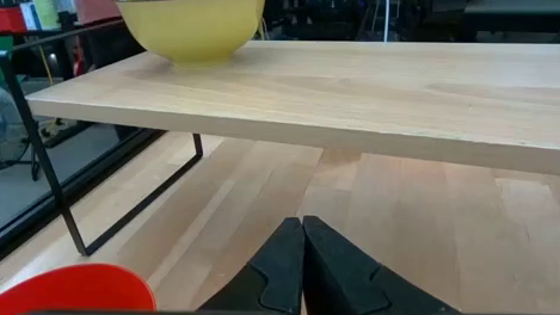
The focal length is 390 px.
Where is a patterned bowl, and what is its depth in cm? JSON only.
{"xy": [192, 22], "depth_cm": 25.6}
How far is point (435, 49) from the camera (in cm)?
30.7
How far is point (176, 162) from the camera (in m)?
0.501
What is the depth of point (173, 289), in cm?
31.0
